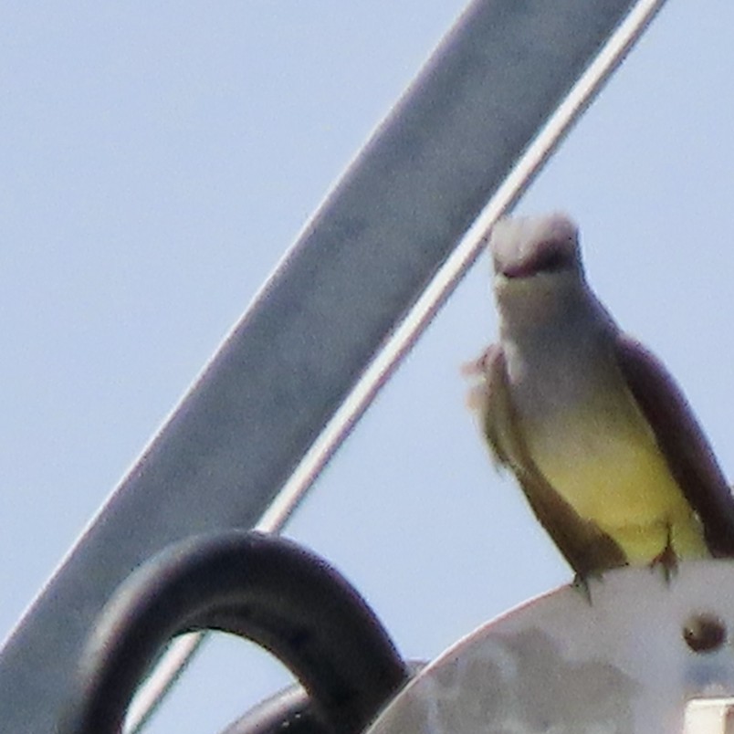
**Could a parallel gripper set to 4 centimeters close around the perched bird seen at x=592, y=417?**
nope

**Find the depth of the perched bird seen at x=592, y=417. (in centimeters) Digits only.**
176.0

